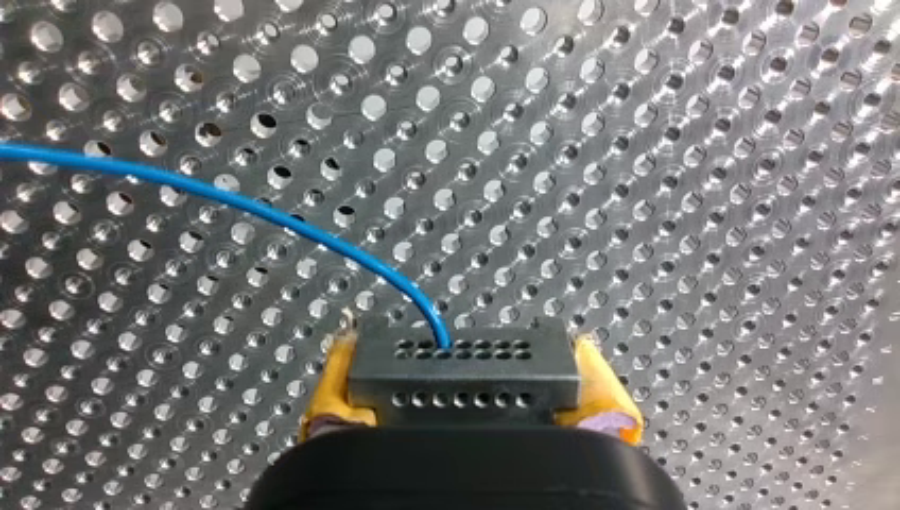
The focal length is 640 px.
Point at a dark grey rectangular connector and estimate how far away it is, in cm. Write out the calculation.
Position in the image: (502, 379)
Endpoints: (351, 371), (576, 371)
Apparent size = 576 - 351 = 225 px
True size ~ 4.0 cm
Depth = focal length * true size / apparent size = 640 * 4.0 / 225 = 11.4 cm
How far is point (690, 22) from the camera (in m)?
0.229
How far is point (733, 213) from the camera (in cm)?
27.0
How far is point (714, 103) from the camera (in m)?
0.245
